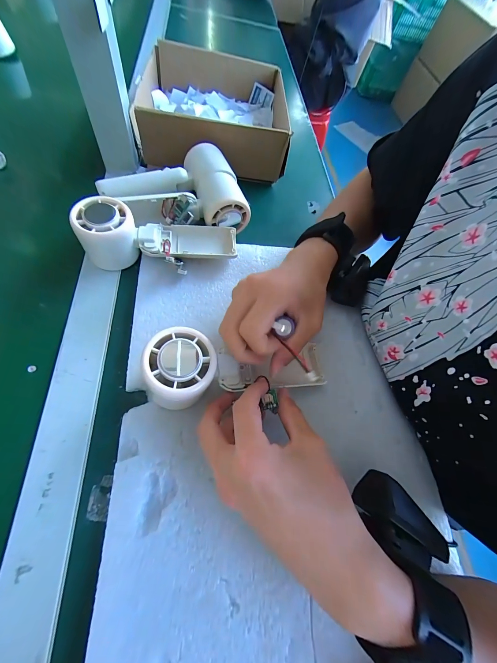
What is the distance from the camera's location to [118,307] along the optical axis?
0.270 meters

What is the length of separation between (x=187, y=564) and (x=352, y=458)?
153mm

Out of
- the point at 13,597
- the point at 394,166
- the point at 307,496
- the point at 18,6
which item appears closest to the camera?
the point at 307,496

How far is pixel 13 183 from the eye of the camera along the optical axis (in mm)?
572

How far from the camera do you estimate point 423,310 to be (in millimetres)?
230

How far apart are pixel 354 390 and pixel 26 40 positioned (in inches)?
29.90

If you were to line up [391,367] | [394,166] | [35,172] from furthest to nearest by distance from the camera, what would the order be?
[35,172], [394,166], [391,367]

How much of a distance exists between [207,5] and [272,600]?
1610 mm

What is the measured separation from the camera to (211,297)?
284mm

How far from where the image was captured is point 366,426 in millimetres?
252

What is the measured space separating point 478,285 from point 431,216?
0.063 meters

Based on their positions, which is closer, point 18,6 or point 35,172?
point 18,6

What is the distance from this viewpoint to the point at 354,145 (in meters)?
2.121

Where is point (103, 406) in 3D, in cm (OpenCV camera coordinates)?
(-12.9, 6.5, 22.8)

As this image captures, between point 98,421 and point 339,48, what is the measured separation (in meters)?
1.475

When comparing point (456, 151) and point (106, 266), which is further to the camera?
point (106, 266)

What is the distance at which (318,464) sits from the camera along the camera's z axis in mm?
169

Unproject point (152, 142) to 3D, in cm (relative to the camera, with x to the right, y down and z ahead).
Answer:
(-12.9, -25.3, 33.5)

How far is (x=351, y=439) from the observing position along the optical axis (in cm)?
24.5

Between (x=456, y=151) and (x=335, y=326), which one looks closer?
(x=456, y=151)

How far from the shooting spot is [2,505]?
0.444 metres

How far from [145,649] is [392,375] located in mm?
270

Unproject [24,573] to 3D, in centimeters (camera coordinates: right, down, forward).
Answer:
(-15.2, 16.3, 17.8)
